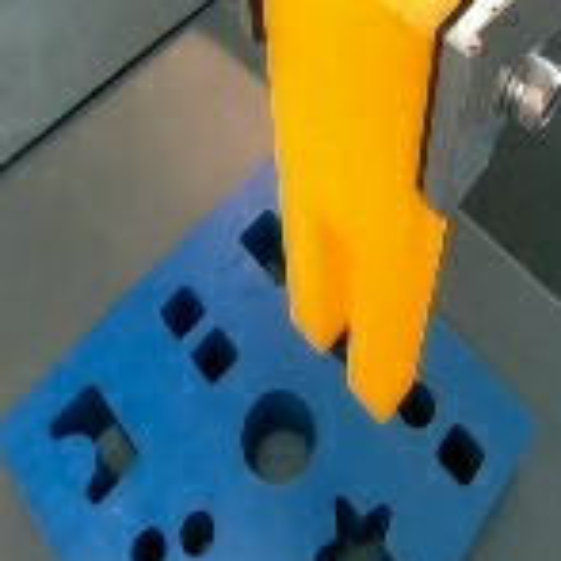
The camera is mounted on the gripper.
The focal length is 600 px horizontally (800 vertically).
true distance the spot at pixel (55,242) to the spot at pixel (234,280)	165 mm
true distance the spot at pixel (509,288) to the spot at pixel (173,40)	346 mm
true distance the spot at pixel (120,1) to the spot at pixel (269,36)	444 mm
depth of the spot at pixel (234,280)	390 mm
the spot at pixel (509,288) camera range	434 mm
